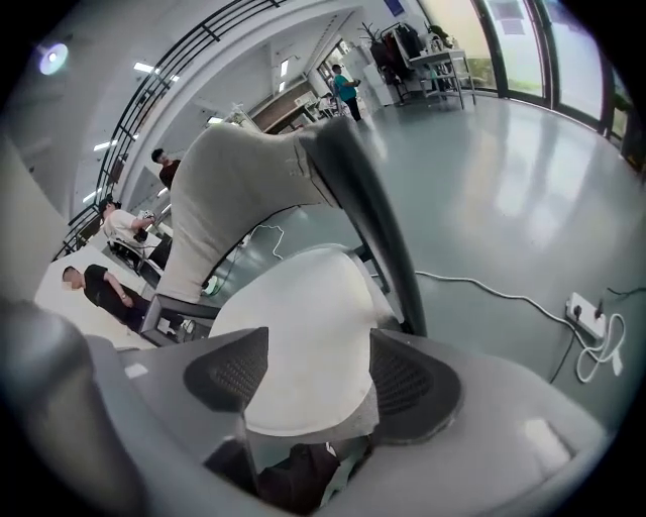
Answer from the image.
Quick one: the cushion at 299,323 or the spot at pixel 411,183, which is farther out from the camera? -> spot at pixel 411,183
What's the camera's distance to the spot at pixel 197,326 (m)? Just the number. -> 0.855
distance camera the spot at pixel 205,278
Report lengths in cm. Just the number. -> 36.5
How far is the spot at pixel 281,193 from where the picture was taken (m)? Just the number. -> 0.269
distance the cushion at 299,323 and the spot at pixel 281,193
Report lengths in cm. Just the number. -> 23.0
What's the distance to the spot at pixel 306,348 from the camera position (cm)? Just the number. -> 19.7
